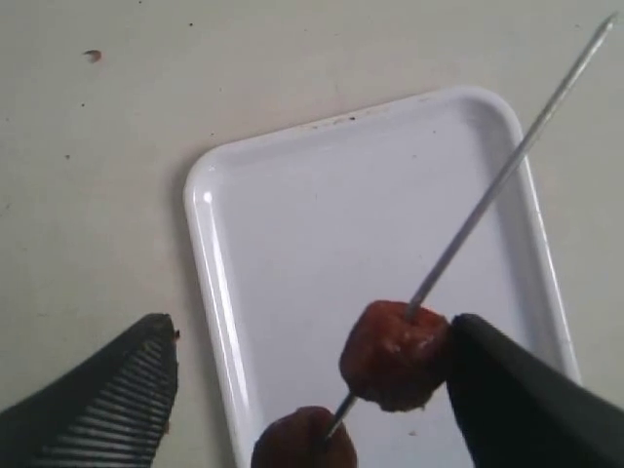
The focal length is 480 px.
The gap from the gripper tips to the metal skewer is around 22.2cm.
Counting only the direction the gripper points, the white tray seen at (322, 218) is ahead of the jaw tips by 16.1cm.
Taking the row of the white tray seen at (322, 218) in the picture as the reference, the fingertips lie below it.
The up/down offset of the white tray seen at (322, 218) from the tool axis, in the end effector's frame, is 2.6cm down.
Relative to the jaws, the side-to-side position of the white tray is 0.7cm to the right.
